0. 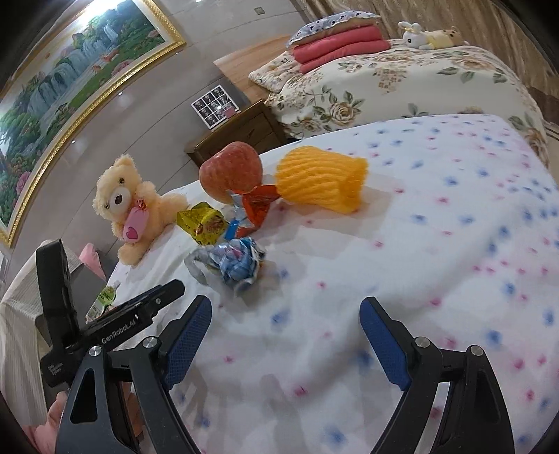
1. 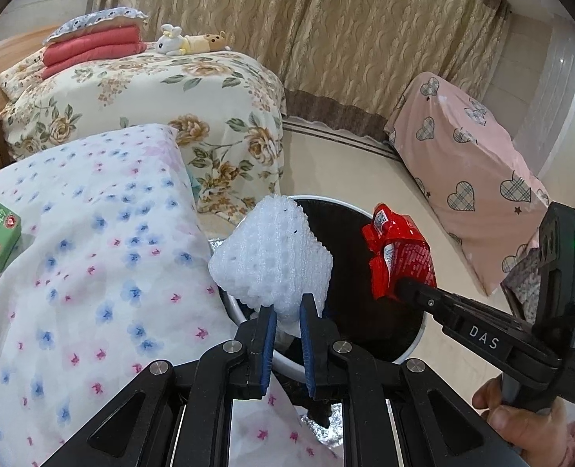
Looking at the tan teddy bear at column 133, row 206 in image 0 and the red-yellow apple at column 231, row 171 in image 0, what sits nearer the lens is the red-yellow apple.
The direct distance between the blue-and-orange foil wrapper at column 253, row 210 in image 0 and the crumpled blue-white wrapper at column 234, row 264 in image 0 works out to 0.07 metres.
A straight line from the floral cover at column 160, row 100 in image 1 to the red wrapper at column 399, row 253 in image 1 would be 0.81 metres long.
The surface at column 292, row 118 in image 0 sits 1.11 metres from the camera.
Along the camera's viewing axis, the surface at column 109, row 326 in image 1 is 0.11 metres out.
